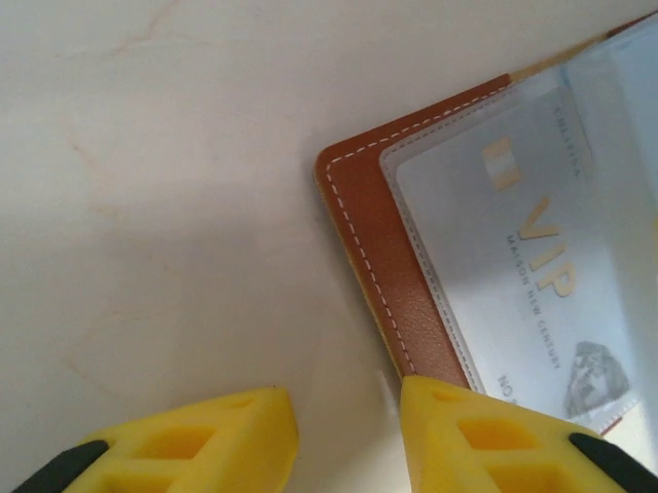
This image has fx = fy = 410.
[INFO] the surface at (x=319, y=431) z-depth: 94 mm
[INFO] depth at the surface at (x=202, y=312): 84 mm
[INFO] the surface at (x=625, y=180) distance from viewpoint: 114 mm
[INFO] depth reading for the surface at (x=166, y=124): 80 mm
